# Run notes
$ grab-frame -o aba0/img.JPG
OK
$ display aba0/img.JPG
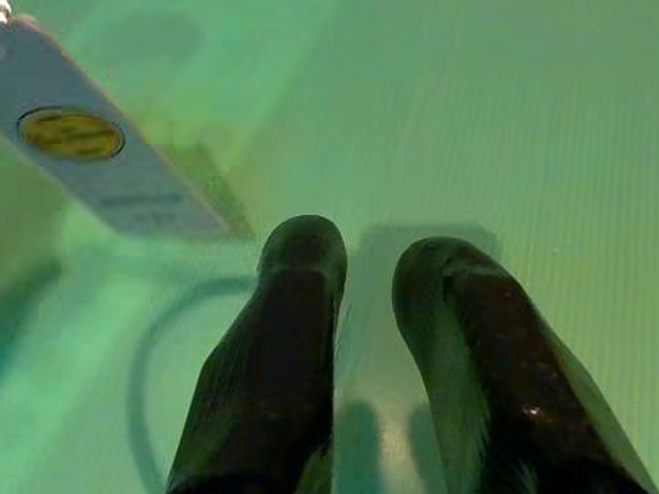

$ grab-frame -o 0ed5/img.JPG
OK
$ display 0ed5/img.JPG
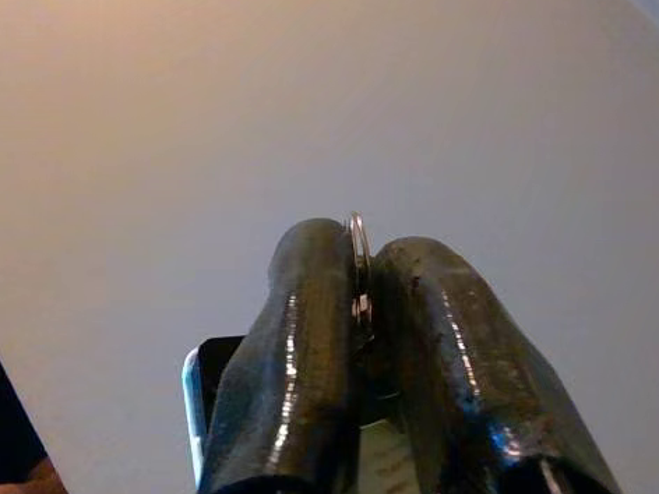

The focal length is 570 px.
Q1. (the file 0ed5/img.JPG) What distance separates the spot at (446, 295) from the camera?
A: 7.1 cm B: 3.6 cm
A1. A

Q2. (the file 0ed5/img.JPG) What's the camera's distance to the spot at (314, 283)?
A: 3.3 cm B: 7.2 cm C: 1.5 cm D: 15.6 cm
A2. B

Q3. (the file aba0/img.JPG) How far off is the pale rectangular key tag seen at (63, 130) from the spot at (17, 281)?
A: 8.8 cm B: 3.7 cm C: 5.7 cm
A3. A

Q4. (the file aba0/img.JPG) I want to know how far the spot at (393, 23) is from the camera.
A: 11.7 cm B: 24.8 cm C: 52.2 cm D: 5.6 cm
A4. B

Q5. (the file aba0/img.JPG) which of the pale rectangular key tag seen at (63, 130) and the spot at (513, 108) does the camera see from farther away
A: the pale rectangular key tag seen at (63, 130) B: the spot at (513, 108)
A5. B

